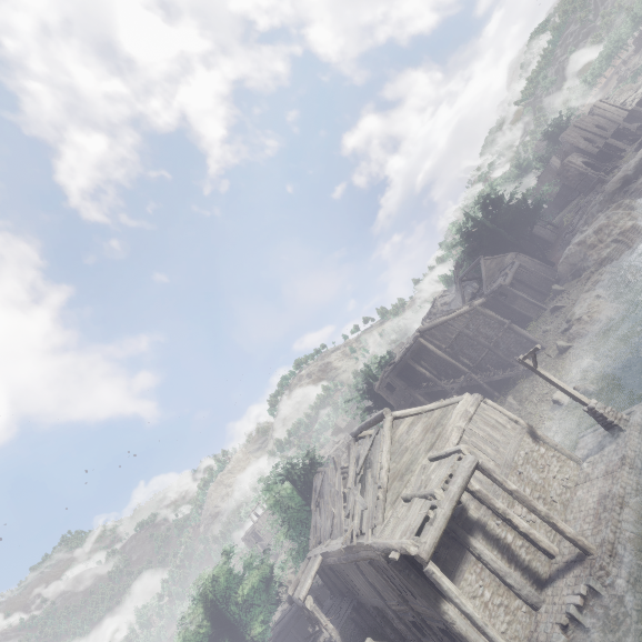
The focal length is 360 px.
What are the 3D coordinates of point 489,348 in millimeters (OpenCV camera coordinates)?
(15174, 2489, 32218)

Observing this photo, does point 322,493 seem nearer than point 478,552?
No

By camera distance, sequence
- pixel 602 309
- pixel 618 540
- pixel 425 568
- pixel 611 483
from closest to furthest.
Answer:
pixel 425 568 → pixel 618 540 → pixel 611 483 → pixel 602 309

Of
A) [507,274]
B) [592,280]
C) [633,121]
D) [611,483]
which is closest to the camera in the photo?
[611,483]

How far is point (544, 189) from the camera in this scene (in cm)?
4667

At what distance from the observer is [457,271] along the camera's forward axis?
2858 inches

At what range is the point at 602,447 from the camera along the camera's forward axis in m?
16.8

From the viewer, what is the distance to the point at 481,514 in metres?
15.0

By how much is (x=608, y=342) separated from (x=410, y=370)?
627 inches

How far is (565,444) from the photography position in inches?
804

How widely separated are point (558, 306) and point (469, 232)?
21011 millimetres

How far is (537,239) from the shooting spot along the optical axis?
55.5m

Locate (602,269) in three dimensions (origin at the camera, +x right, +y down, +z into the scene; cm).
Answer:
(2569, -467, 3281)

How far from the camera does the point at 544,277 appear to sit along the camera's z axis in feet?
129

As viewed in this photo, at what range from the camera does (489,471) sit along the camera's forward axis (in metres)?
14.1

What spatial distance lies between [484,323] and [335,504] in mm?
20719

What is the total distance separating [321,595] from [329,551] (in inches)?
930

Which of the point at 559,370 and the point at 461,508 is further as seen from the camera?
the point at 559,370

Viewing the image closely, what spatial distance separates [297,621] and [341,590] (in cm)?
1724

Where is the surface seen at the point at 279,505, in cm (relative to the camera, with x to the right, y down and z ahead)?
(-371, 1664, 3178)

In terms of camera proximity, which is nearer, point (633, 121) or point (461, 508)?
point (461, 508)

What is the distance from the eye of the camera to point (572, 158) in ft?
190

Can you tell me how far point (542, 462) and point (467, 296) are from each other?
2231 inches
